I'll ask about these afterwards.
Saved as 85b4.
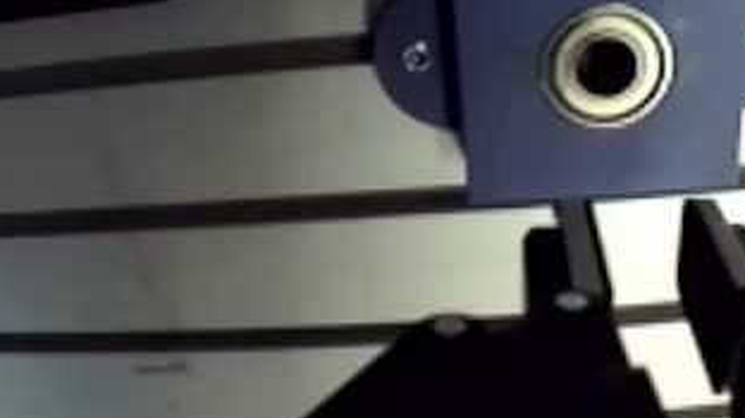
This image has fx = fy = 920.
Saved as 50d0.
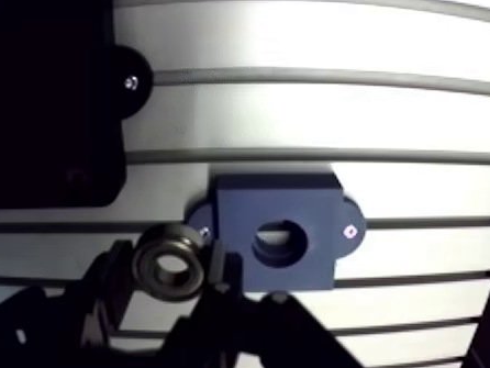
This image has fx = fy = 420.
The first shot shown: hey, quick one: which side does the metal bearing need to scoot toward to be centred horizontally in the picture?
left
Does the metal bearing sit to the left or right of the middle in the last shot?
left
